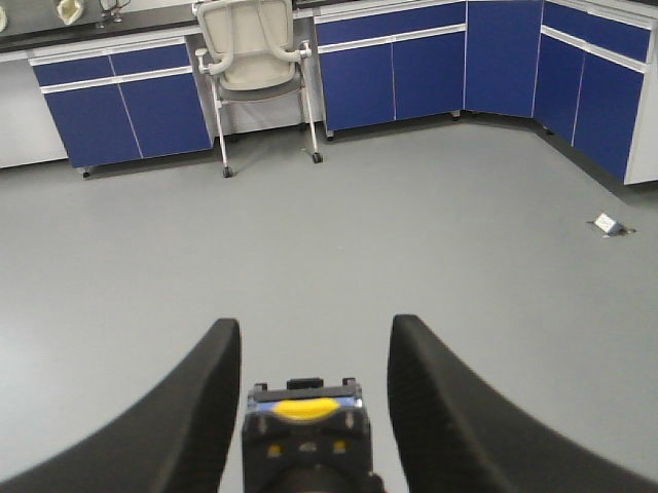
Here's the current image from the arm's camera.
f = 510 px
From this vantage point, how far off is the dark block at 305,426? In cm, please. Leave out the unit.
11
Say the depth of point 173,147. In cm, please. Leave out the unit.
287
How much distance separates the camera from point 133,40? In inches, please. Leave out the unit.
101
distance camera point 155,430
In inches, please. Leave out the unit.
3
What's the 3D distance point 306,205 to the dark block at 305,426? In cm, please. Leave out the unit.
219
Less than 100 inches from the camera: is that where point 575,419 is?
Yep
